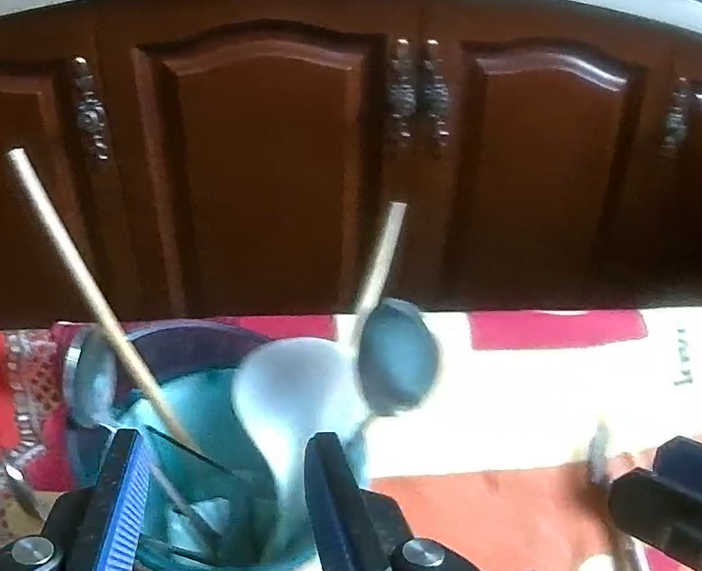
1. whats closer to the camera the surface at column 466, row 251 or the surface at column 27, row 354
surface at column 27, row 354
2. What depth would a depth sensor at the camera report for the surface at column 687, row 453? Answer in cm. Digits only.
15.2
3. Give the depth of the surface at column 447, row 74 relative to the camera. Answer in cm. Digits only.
67.5
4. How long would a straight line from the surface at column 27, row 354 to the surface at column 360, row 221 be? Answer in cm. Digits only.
52.3
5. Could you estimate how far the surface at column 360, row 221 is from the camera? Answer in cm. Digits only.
79.1
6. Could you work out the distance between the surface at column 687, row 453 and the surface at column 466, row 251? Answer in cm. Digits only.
69.9
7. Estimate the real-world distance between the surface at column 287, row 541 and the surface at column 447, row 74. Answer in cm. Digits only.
61.3
